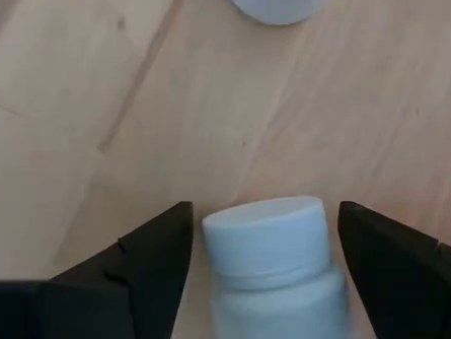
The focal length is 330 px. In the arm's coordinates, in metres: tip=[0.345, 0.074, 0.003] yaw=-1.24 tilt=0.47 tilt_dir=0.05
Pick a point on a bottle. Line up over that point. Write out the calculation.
Bottle: pixel (279, 289)
Where the gripper would land: (264, 213)
Gap right in the picture ≈ -0.001 m
Gap up in the picture ≈ -0.019 m
Picture right, in the arm's axes = (cos(yaw), sin(yaw)) = (cos(-1.24), sin(-1.24)) = (0.325, -0.946)
Picture up, in the arm's axes = (-sin(yaw), cos(yaw)) = (0.946, 0.325)
Move = gap right × picture right + gap up × picture up = -0.001 × (0.325, -0.946) + (-0.019) × (0.946, 0.325) = (-0.018, -0.005) m
Target = tip + move = (0.345, 0.074) + (-0.018, -0.005) = (0.327, 0.069) m
Distance to move = √((-0.018)² + (-0.005)²) = 0.019 m
Lined up before moving (within 0.02 m)? 0.019 < 0.02, so yes
